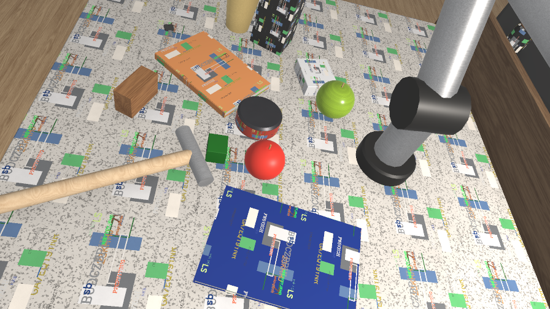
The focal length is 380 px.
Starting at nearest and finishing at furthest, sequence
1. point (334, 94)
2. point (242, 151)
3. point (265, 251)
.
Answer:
point (265, 251)
point (242, 151)
point (334, 94)

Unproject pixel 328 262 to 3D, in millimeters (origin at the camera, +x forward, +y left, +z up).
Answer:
(591, -82, -167)

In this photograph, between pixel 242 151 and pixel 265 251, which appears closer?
pixel 265 251

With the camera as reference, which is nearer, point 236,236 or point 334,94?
point 236,236

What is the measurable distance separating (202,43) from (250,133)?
25.2cm

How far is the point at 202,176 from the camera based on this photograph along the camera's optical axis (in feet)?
1.988

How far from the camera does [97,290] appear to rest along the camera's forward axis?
1.631 ft

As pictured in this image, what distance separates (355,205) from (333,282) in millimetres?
157

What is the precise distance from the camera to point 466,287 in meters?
0.638

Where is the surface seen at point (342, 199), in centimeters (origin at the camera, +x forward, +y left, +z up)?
(68.0, -12.0, -8.0)

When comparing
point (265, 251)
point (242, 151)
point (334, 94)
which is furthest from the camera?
point (334, 94)

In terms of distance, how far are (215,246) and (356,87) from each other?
504 millimetres

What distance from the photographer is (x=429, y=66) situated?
583mm

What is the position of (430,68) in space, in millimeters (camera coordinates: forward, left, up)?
(581, -236, 131)

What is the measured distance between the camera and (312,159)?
71.7 cm

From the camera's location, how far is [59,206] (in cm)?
54.7

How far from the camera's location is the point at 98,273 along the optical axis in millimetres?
509

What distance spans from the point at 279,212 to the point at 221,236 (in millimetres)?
103

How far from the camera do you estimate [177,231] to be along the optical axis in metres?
0.570

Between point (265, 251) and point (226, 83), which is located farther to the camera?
point (226, 83)

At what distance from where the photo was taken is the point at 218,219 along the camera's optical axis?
58.7 centimetres

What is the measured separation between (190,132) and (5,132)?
102.8 cm

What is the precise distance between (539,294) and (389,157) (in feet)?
1.144
